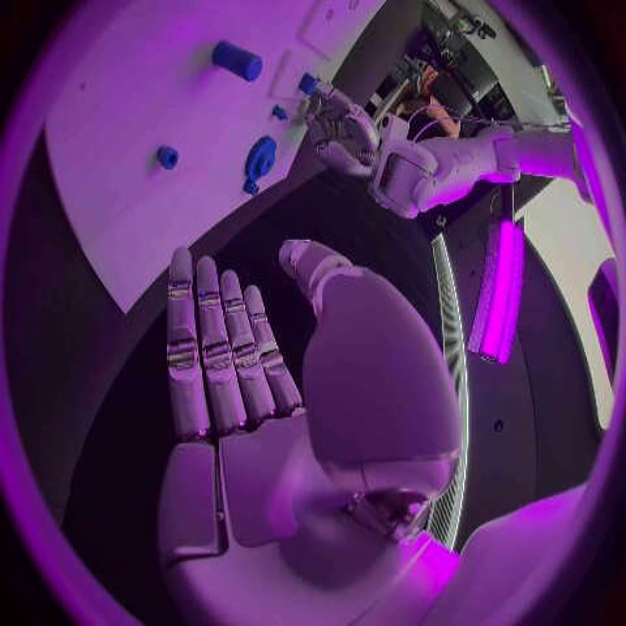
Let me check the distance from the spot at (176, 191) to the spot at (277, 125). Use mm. 172 mm
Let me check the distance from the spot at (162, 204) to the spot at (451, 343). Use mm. 2480 mm
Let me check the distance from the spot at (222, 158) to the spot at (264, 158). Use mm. 77 mm
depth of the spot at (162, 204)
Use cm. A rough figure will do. 12 cm
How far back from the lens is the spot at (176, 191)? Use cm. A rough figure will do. 13 cm
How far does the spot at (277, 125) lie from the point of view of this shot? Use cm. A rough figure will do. 21 cm
